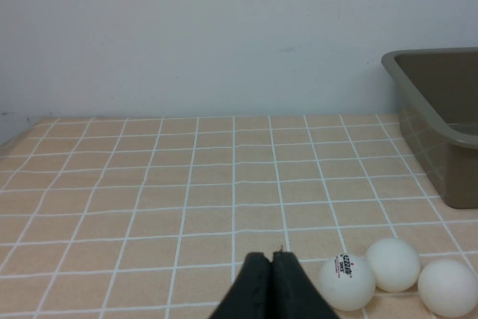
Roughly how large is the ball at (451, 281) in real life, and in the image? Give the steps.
Actual span ≈ 3.9 cm
Opposite edges: (436, 313), (461, 262)
Span in the image = √((461 − 436)² + (313 − 262)²) = 57 px
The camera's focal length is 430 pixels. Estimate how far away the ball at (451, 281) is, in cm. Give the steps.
Distance from the camera = focal length × actual span ÷ span in the image = 430 × 3.9 ÷ 57 = 29.4 cm
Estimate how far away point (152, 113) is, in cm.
58.9
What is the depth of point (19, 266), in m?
0.351
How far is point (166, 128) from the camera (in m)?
0.552
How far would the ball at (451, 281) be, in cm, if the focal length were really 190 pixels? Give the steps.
Distance from the camera = focal length × actual span ÷ span in the image = 190 × 3.9 ÷ 57 = 13.0 cm
